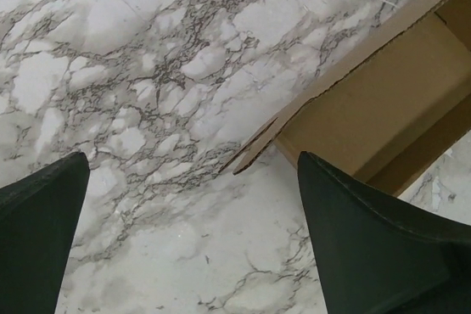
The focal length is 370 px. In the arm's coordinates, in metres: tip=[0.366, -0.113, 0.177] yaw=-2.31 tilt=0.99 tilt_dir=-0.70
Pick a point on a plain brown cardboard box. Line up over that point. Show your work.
Plain brown cardboard box: at (440, 65)
Where the gripper would land: (212, 160)
Offset right in the picture ~ 0.189 m
Offset up in the picture ~ 0.076 m
Picture right, in the arm's axes = (cos(yaw), sin(yaw)) = (cos(-2.31), sin(-2.31)) = (-0.674, -0.739)
Picture up, in the arm's axes = (-sin(yaw), cos(yaw)) = (0.739, -0.674)
Move = offset right * picture right + offset up * picture up = 0.189 * (-0.674, -0.739) + 0.076 * (0.739, -0.674) = (-0.071, -0.191) m
Goal = tip + move = (0.366, -0.113) + (-0.071, -0.191) = (0.295, -0.304) m
Length of the move = sqrt((-0.071)**2 + (-0.191)**2) = 0.204 m
Lined up already (within 0.02 m)? 0.204 >= 0.02, so no
